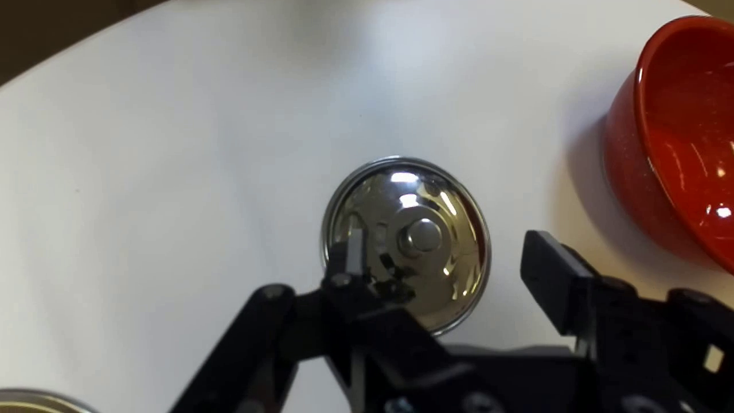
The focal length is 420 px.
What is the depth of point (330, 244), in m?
0.200
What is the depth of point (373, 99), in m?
0.234
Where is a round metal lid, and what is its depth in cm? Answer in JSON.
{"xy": [398, 198], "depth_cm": 20.2}
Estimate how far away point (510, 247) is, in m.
0.235
